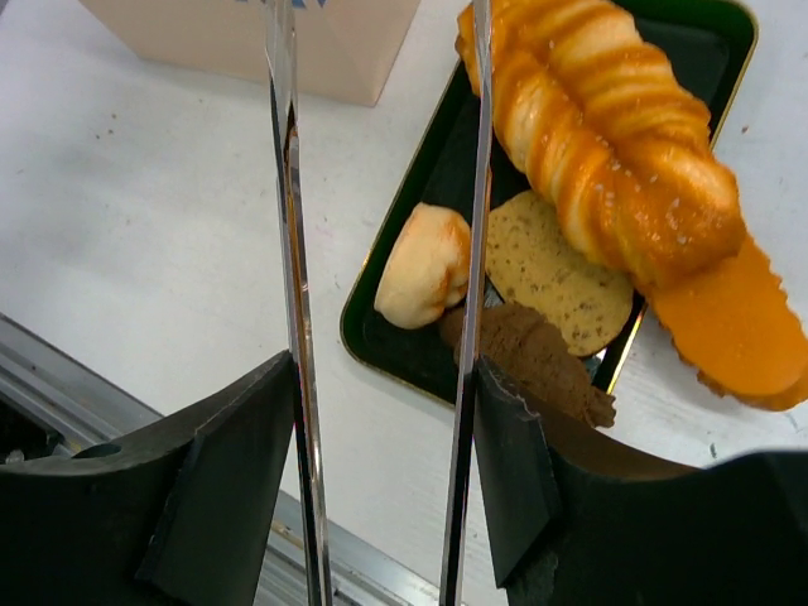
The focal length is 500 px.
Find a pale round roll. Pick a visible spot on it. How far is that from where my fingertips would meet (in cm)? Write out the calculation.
Where the fingertips would meet: pixel (383, 365), depth ≈ 14.9 cm
Pale round roll: pixel (422, 265), depth ≈ 28.5 cm
Forward = object depth - fingertip depth = 28.5 - 14.9 = 13.6 cm
Right of the fingertips ≈ 1.7 cm
Down from the fingertips ≈ -4.2 cm
Total distance = sqrt(forward^2 + right^2 + down^2) = sqrt(13.6^2 + 1.7^2 + (-4.2)^2) = 14.3 cm
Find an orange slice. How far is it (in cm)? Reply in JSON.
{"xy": [732, 328], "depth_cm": 24.8}
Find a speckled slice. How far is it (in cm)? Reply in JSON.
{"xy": [557, 270], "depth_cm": 30.9}
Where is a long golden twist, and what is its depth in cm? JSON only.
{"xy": [607, 128], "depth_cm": 26.4}
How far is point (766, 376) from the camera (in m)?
0.238
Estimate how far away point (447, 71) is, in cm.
39.0
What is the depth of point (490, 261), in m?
0.323
